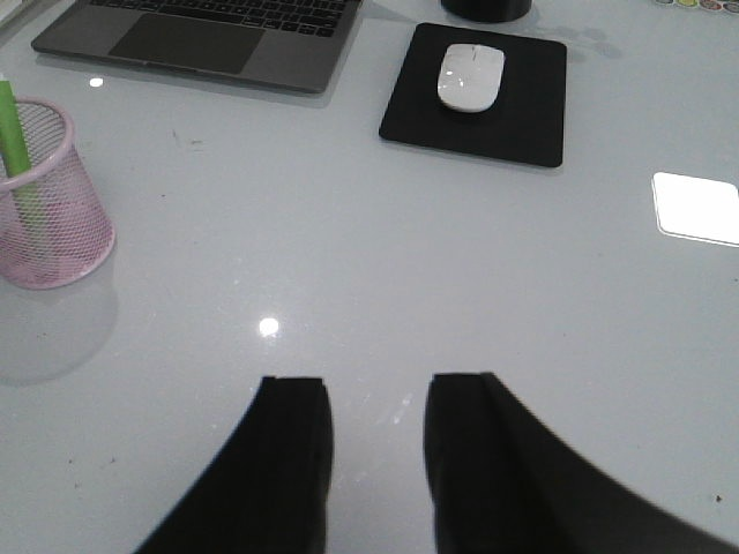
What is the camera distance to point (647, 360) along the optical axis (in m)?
0.378

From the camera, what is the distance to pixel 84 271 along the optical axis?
1.328 feet

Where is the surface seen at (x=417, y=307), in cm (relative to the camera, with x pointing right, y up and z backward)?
(3.6, -3.1, -39.9)

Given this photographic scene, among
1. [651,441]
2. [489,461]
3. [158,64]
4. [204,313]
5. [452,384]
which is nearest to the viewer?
[489,461]

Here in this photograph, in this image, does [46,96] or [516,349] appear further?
[46,96]

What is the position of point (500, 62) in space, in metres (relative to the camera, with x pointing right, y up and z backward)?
(0.130, 0.195, -0.553)

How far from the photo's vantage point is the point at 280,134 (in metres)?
0.514

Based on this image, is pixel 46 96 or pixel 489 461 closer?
pixel 489 461

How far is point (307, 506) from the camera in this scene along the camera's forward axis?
3.03 inches

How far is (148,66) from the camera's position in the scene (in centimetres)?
56.5

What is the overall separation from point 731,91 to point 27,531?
686 mm

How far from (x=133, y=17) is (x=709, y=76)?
605 mm

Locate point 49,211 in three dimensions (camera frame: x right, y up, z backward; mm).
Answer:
(-199, 33, -360)

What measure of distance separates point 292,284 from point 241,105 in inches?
8.59

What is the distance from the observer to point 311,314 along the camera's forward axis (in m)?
0.393

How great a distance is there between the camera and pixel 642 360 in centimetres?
37.8

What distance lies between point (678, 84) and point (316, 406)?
2.011 ft

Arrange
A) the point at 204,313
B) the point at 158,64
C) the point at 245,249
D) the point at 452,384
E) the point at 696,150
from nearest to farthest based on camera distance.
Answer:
the point at 452,384 < the point at 204,313 < the point at 245,249 < the point at 696,150 < the point at 158,64

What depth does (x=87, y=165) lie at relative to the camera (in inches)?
18.90

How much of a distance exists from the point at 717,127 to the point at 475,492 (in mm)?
575

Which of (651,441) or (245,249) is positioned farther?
(245,249)

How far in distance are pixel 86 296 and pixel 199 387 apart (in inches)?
4.44

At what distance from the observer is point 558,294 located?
409 millimetres
